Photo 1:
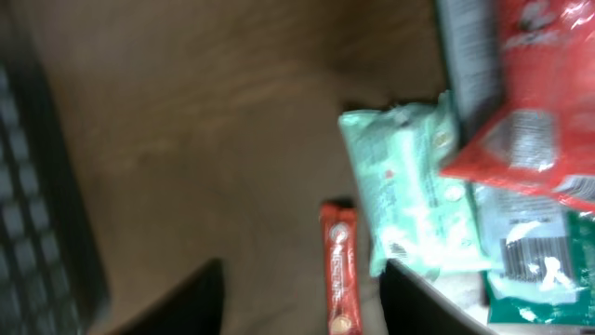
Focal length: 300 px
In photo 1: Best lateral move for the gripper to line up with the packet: right.
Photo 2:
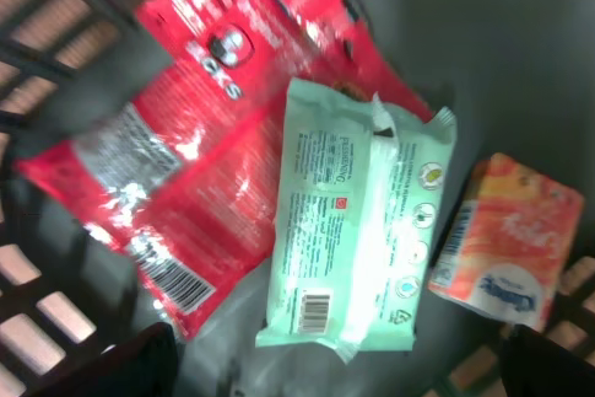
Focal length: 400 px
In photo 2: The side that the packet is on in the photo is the right.
